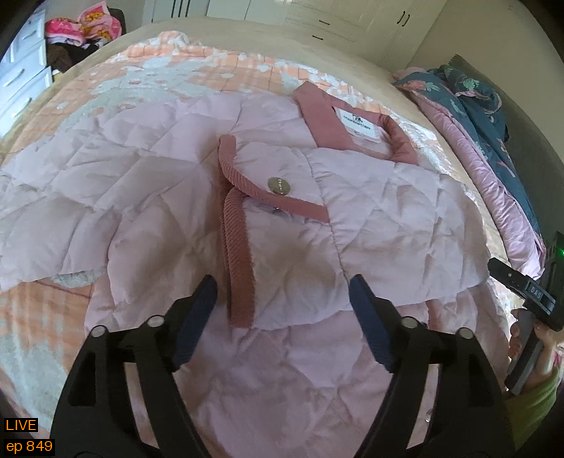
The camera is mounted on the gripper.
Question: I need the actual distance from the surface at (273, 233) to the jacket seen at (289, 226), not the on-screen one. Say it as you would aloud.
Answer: Thirteen millimetres

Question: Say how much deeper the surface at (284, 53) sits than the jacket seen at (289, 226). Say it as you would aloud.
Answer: Four hundred twelve millimetres

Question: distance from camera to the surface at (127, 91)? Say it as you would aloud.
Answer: Two hundred twenty-seven millimetres

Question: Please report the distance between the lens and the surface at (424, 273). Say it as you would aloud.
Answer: One hundred fifty-nine millimetres

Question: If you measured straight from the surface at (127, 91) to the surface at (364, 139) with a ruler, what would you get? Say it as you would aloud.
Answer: Three hundred ninety-one millimetres

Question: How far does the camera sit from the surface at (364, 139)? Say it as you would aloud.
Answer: Three hundred ten millimetres

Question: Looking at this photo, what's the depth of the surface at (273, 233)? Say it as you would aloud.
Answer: One hundred thirty millimetres

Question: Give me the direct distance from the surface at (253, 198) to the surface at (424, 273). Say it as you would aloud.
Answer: One hundred fifty-eight millimetres

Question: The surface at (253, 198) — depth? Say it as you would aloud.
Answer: One hundred thirty-four millimetres

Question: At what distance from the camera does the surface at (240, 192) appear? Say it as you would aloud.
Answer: One hundred thirty-four millimetres

